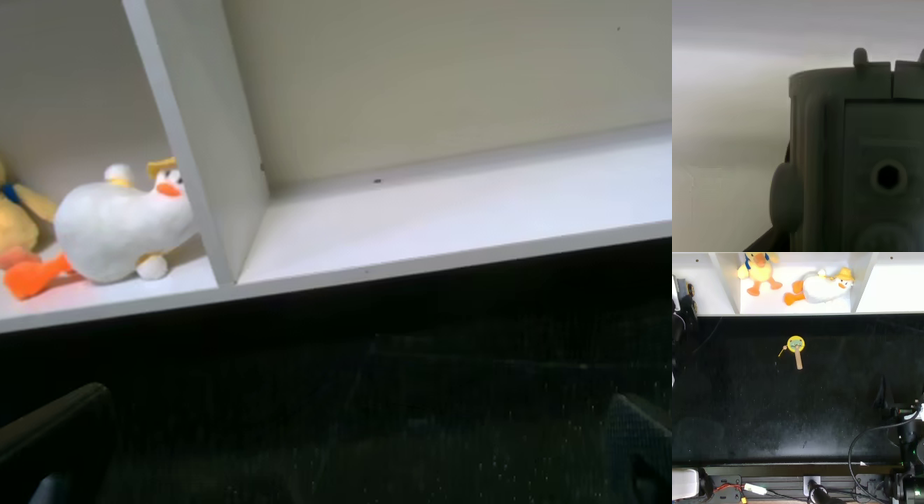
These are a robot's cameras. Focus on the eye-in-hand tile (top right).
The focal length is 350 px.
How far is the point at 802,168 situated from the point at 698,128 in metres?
0.135

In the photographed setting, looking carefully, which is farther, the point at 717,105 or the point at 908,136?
the point at 717,105

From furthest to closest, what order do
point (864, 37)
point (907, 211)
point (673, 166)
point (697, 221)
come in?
point (864, 37) > point (673, 166) > point (697, 221) > point (907, 211)

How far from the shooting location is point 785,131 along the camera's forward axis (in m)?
0.182

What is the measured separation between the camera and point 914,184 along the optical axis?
0.062 metres

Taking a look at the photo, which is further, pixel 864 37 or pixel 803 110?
pixel 864 37

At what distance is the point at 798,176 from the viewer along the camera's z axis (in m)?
0.072

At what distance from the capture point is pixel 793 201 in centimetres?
7.1

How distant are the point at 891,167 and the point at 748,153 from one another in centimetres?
12.3

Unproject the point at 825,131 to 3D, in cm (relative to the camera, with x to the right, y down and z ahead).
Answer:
(0.6, 0.1, 6.8)

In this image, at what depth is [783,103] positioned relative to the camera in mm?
193

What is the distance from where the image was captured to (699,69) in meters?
0.220

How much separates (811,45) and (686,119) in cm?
8.3

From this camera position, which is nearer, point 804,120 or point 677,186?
point 804,120

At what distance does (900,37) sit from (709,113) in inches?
4.63

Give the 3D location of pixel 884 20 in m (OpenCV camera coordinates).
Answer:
(0.054, -0.066, 0.213)

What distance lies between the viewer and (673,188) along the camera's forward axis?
0.178 meters

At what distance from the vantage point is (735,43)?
0.227 meters

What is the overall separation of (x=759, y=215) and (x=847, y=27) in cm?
12.6

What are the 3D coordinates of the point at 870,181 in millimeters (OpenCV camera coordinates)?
(14, 10, 64)

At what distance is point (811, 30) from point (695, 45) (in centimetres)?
7.3

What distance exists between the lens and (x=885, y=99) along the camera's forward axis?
65 millimetres

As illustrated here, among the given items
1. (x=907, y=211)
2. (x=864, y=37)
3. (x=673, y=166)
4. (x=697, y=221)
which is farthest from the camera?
(x=864, y=37)
